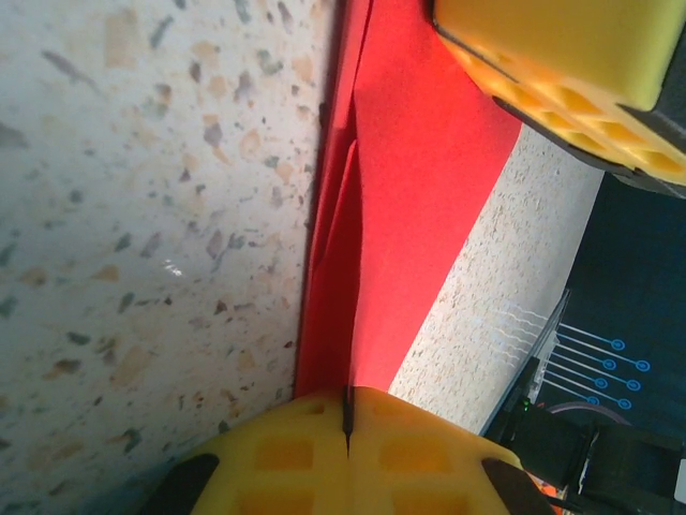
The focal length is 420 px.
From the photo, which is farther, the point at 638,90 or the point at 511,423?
the point at 511,423

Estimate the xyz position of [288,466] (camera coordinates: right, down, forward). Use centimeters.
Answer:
(-0.8, 3.2, 6.4)

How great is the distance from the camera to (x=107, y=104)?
0.130 ft

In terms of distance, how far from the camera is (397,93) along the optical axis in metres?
0.076

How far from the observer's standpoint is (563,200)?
30.0 cm

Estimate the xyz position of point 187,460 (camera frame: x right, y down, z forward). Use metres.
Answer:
(-0.023, 0.031, 0.062)

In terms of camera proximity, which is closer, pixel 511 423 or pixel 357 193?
pixel 357 193

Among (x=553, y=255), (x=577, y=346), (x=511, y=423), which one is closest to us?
(x=553, y=255)

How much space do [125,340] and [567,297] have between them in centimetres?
72.3

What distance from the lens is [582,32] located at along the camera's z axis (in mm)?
62

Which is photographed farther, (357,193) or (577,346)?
(577,346)

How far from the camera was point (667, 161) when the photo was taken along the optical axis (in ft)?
0.265

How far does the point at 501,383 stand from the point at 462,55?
0.315 meters

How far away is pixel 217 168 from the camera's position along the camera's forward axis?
0.052 meters

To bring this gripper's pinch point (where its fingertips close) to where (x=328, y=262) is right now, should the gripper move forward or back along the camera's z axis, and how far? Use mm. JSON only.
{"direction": "back", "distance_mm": 18}

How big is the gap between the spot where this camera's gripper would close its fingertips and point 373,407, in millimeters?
16

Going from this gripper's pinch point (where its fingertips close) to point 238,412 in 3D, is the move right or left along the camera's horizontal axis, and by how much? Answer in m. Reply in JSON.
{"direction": "left", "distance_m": 0.019}

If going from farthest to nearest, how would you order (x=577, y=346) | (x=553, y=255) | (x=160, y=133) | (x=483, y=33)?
1. (x=577, y=346)
2. (x=553, y=255)
3. (x=483, y=33)
4. (x=160, y=133)

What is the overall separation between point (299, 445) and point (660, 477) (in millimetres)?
393

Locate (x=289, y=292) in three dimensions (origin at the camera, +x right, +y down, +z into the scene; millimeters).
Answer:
(-9, 6, 72)

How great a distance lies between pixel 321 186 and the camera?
69mm

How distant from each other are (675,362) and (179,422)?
2.463 ft

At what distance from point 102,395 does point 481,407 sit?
0.291 meters

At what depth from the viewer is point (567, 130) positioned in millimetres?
97

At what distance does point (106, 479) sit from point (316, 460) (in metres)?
0.028

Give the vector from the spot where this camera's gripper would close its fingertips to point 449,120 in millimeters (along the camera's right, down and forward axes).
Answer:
(23, -65, 2)

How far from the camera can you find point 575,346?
672 mm
